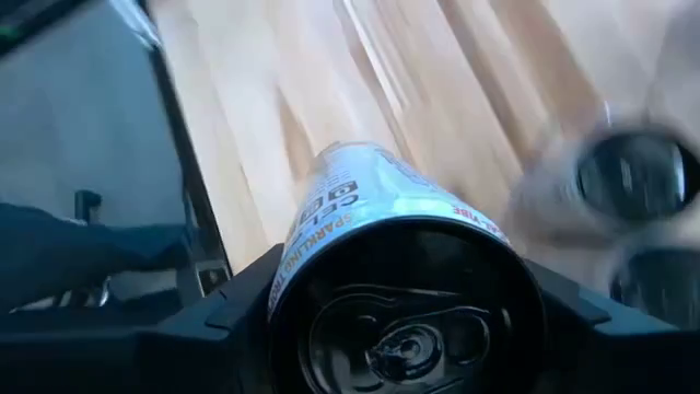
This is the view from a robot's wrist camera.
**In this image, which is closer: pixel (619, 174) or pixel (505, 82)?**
pixel (619, 174)

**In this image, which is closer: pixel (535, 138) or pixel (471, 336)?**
pixel (471, 336)

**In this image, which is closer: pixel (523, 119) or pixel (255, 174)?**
pixel (523, 119)

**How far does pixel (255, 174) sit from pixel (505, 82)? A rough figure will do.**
about 276 millimetres

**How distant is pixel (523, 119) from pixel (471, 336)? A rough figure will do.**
about 316 millimetres

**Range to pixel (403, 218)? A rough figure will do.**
about 62 millimetres

